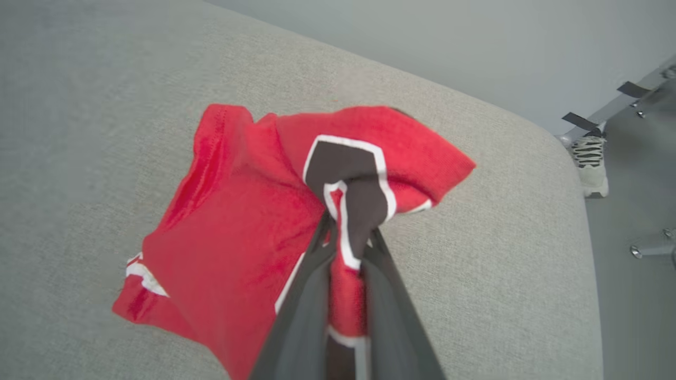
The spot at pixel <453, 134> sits 31.6 centimeters from the camera.
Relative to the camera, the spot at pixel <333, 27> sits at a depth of 52.9 centimeters.
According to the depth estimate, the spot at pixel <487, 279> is 24.4 centimeters from the camera.
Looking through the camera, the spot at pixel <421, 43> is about 49.0 centimeters away.
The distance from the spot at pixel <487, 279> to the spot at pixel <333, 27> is 52.8 centimeters.
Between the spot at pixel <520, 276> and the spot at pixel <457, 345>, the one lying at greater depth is the spot at pixel <520, 276>.
